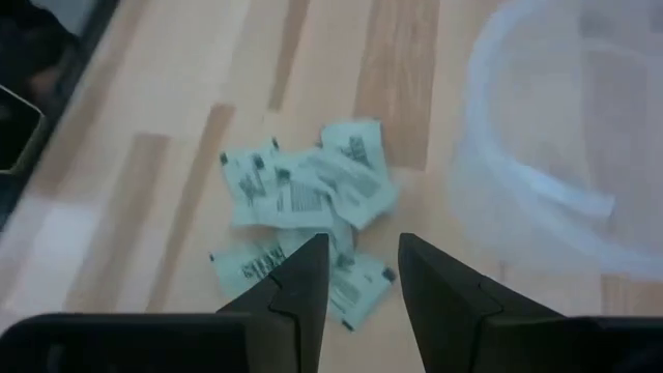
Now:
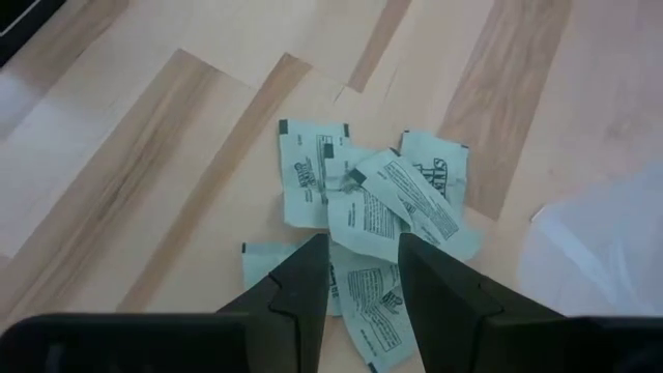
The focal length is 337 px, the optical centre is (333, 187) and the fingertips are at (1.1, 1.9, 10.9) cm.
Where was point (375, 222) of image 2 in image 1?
[302, 202]
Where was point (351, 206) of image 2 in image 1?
[279, 197]
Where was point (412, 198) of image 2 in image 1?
[334, 175]
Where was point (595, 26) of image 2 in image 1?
out of view
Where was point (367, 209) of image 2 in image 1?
[294, 195]
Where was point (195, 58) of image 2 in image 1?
[148, 135]
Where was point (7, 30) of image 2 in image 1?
[15, 167]
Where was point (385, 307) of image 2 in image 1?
[339, 268]
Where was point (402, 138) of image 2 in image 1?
[321, 132]
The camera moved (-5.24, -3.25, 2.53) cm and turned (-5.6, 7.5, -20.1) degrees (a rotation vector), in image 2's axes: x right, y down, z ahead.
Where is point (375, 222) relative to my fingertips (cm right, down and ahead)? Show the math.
In image 1: (302, 202)
Lens distortion: small
Corrected for the turn = (302, 202) rotated by (5.6, -7.5, 20.1) degrees = (260, 150)
Shift in x = 260 - 375 = -115 px
Pixels from centre = 260 - 333 = -73 px
Depth = (focal length × move right - pixels from centre × move ahead) / shift = (337 × (-5.24) - (-73) × 2.53) / (-115) = (-1765.88 - (-184.69)) / (-115) = -1581.19 / (-115) = 13.7 cm
Right of the camera = (x - centre x) × depth / focal length = (375 - 333) × 13.7 / 337 = 1.7 cm
Down from the camera = (y - centre y) × depth / focal length = (222 - 187) × 13.7 / 337 = 1.4 cm
Offset = (right, down, depth) - fingertips = (1.7, 1.4, 13.7) - (1.1, 1.9, 10.9) = (0.6, -0.5, 2.8) cm
Between the fingers? no
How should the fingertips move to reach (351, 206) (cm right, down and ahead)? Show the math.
In image 1: (279, 197)
Lens distortion: small
Corrected for the turn = (279, 197) rotated by (5.6, -7.5, 20.1) degrees = (239, 137)
Shift in x = 239 - 351 = -112 px
Pixels from centre = 239 - 333 = -94 px
Depth = (focal length × move right - pixels from centre × move ahead) / shift = (337 × (-5.24) - (-94) × 2.53) / (-112) = (-1765.88 - (-237.82)) / (-112) = -1528.06 / (-112) = 13.6 cm
Right of the camera = (x - centre x) × depth / focal length = (351 - 333) × 13.6 / 337 = 0.7 cm
Down from the camera = (y - centre y) × depth / focal length = (206 - 187) × 13.6 / 337 = 0.8 cm
Offset = (right, down, depth) - fingertips = (0.7, 0.8, 13.6) - (1.1, 1.9, 10.9) = (-0.4, -1.1, 2.7) cm
Between the fingers? no
